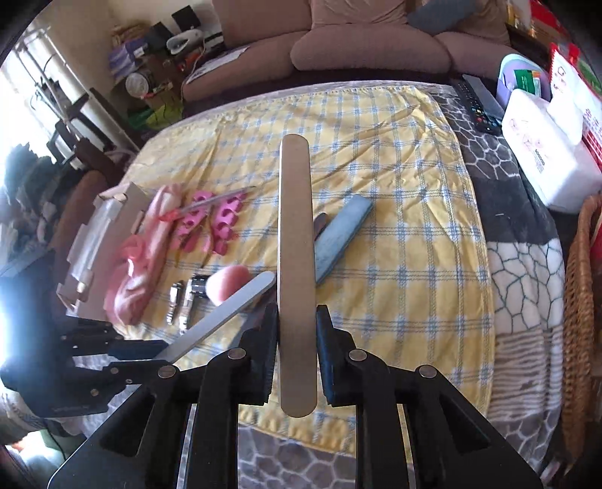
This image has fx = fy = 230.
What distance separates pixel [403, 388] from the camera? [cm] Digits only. 6.5
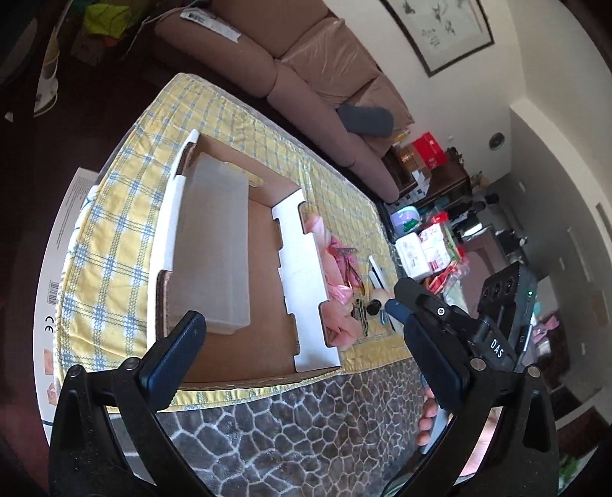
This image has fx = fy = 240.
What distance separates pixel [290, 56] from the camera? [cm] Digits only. 104.0
